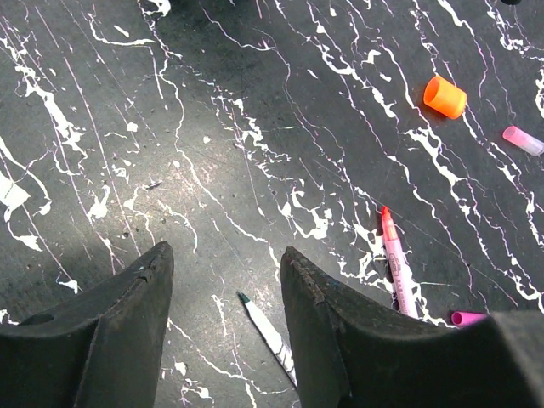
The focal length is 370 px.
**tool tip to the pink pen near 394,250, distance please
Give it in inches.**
7.0 inches

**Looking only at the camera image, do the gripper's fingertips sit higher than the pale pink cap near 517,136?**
no

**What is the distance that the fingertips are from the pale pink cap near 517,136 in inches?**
13.0 inches

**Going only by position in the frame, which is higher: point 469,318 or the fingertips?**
the fingertips

